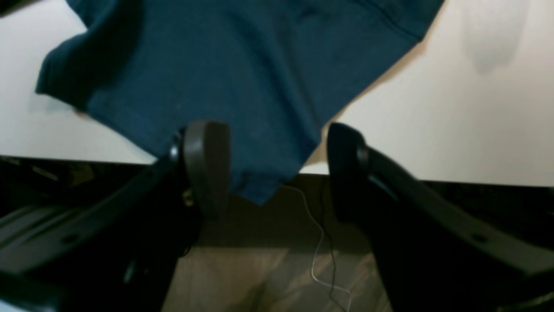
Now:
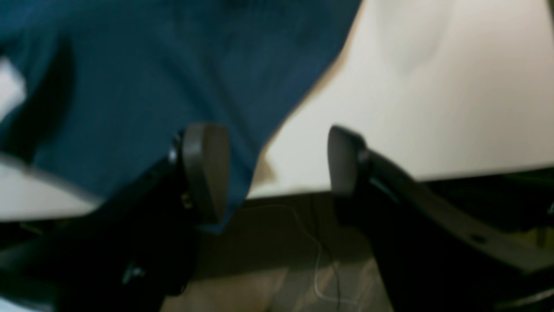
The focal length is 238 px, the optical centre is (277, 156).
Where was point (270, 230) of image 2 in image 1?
[277, 210]
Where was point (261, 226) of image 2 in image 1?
[268, 205]
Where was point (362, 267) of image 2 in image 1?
[360, 259]
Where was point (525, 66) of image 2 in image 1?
out of view
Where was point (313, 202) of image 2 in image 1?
[323, 189]
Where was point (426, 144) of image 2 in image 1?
[491, 146]
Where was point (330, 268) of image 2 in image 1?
[329, 256]
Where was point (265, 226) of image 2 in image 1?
[273, 205]
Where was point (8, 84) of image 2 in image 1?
[73, 16]
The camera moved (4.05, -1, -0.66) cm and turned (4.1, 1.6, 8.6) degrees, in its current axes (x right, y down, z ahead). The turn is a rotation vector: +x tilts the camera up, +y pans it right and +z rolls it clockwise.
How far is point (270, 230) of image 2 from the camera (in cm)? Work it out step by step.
Same point in image 1: (277, 210)
Lens distortion: small
Corrected for the turn = (277, 210) rotated by (-4.1, -1.6, -8.6) degrees = (280, 228)
Parallax in x = 280 - 270 = 10 px
Pixels from centre = 280 - 277 = 3 px
Depth = (focal length * move right - pixels from centre * move ahead) / parallax = (238 * 4.05 - 3 * (-0.66)) / 10 = (963.9 - (-1.98)) / 10 = 965.88 / 10 = 96.6 cm
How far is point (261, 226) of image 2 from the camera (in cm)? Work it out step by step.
Same point in image 1: (268, 205)
Lens distortion: small
Corrected for the turn = (268, 205) rotated by (-4.1, -1.6, -8.6) degrees = (270, 224)
Parallax in x = 270 - 261 = 9 px, too small to triangulate
Depth by eye ~ 97.0 cm
